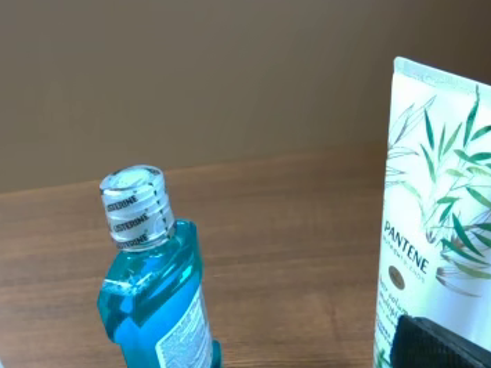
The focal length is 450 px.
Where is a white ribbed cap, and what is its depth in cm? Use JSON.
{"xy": [133, 186], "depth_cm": 20.6}
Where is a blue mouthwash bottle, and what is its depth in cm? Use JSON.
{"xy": [152, 305], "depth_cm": 21.1}
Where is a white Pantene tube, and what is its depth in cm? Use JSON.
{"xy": [462, 132], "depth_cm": 15.0}
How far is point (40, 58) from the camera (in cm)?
57.0
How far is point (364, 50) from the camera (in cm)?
55.6
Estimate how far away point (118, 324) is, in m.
0.208
